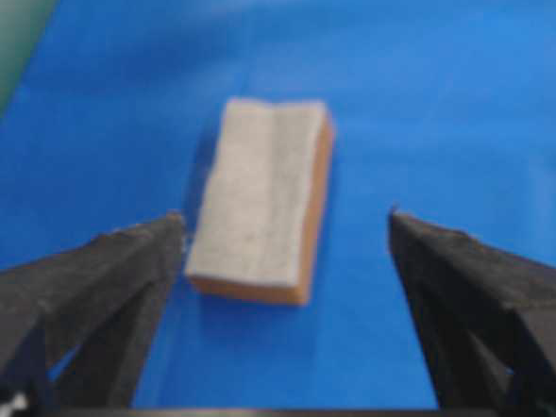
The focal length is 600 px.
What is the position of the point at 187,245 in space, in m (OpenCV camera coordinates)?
(-0.049, 0.020, 0.327)

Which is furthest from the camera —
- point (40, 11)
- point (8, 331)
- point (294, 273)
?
point (40, 11)

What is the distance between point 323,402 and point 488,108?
187mm

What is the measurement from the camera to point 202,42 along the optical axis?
40.6 cm

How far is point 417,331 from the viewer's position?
14.0cm

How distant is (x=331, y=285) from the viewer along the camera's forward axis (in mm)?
303

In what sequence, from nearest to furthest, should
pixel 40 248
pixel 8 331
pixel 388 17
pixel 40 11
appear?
pixel 8 331, pixel 40 248, pixel 388 17, pixel 40 11

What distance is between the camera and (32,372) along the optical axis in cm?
8.9

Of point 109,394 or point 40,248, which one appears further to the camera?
point 40,248

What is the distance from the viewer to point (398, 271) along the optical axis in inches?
6.07

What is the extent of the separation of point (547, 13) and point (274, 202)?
0.716 feet

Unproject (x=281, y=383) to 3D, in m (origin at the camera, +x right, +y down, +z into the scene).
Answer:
(0.002, 0.082, 0.283)

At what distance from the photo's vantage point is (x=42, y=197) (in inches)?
14.33

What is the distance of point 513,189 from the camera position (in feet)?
1.021

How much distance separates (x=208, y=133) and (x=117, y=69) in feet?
0.301

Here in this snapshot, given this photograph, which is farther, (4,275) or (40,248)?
(40,248)

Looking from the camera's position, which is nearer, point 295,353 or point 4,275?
point 4,275

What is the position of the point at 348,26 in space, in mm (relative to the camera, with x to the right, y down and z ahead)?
(46, -118, 390)

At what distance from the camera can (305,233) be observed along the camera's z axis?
0.285 m

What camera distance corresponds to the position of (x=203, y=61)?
0.397 m

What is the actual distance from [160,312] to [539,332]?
9.2 cm

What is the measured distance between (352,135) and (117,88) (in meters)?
0.162

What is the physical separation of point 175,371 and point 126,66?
0.706 feet
